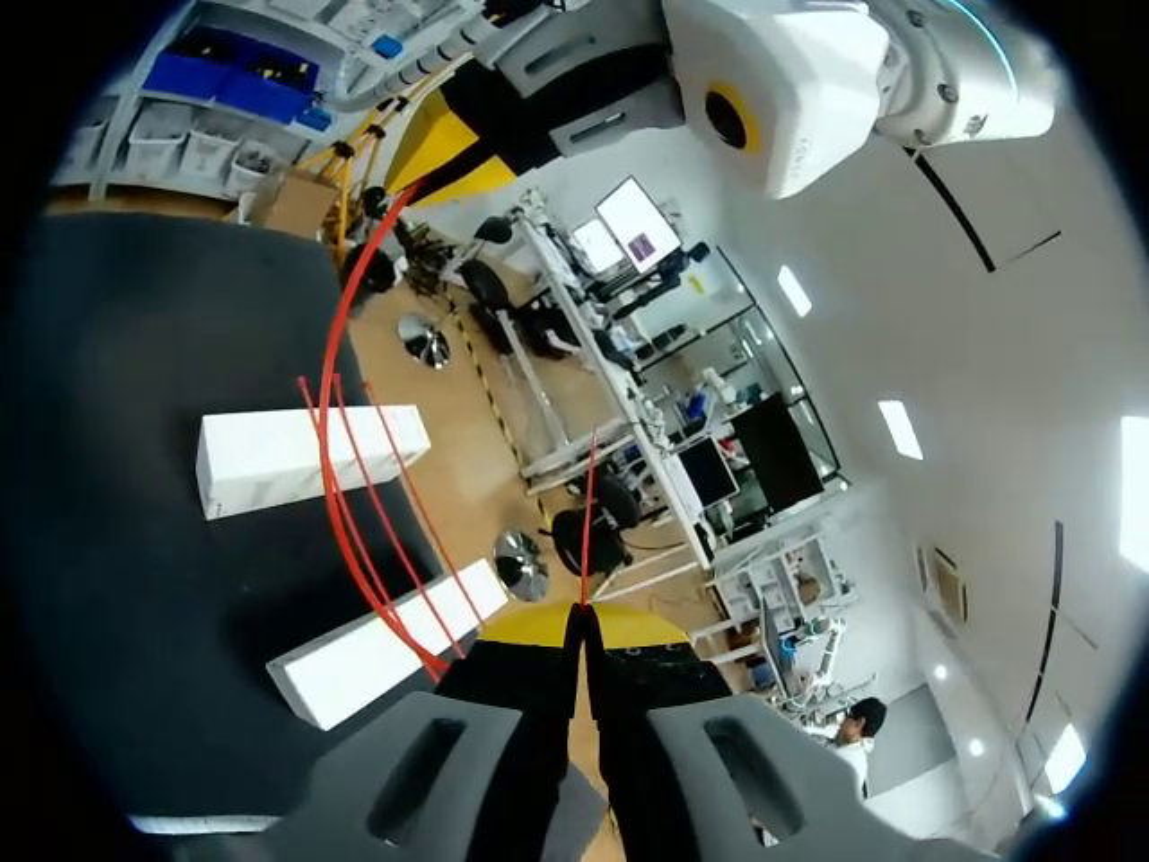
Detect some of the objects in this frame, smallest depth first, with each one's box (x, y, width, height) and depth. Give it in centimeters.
- white rectangular box: [266, 560, 242, 171]; 21.4 cm
- white workbench: [519, 219, 192, 381]; 185.9 cm
- computer monitor: [679, 438, 61, 70]; 201.4 cm
- computer monitor: [596, 178, 86, 95]; 210.9 cm
- computer monitor: [573, 219, 54, 56]; 228.0 cm

